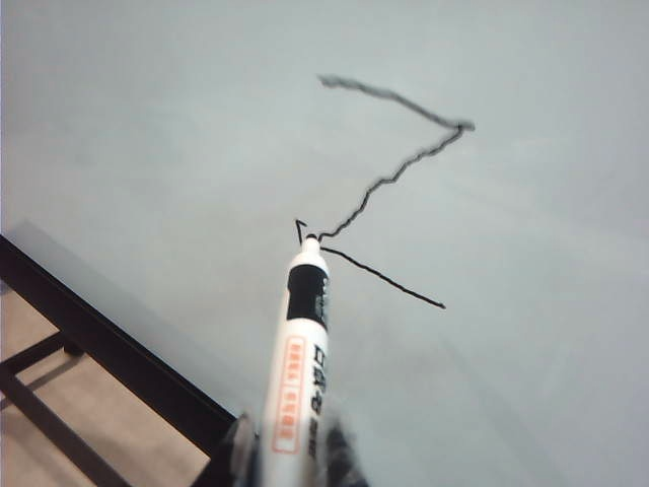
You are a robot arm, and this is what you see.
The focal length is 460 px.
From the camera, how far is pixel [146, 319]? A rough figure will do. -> 16 inches.
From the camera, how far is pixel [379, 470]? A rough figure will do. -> 12 inches.
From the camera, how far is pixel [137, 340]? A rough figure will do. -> 17 inches.
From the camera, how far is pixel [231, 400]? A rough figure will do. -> 15 inches.
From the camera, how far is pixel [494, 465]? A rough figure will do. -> 10 inches.
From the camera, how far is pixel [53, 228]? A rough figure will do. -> 17 inches.
